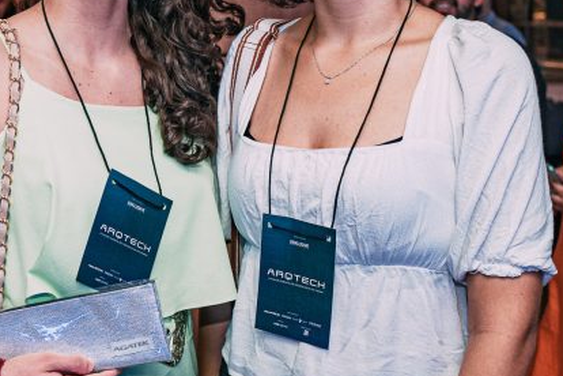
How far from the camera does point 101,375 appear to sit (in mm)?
1275

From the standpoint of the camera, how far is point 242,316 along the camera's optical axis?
140 cm

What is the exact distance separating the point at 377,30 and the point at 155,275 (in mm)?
497

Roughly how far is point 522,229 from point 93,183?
2.00ft

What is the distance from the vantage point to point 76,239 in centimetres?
137

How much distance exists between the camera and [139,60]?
1564mm

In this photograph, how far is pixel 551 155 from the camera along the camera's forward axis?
617cm

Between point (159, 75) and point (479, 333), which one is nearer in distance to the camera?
point (479, 333)

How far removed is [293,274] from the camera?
131 centimetres

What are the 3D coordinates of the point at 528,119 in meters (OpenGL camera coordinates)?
(0.32, 0.09, -1.26)

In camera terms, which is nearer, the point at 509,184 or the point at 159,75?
the point at 509,184

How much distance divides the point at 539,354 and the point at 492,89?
1.70 meters

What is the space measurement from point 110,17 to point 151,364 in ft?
1.84

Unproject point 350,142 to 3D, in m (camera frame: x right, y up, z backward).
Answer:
(0.09, 0.06, -1.31)

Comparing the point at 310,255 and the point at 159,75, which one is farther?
the point at 159,75

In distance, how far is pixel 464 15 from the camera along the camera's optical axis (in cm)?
394

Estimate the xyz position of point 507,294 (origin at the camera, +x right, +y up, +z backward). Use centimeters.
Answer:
(29, -14, -124)

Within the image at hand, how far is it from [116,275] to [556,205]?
1.48 m

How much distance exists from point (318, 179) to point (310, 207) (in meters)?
0.04

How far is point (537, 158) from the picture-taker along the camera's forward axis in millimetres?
1268

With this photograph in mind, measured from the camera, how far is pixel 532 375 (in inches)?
108
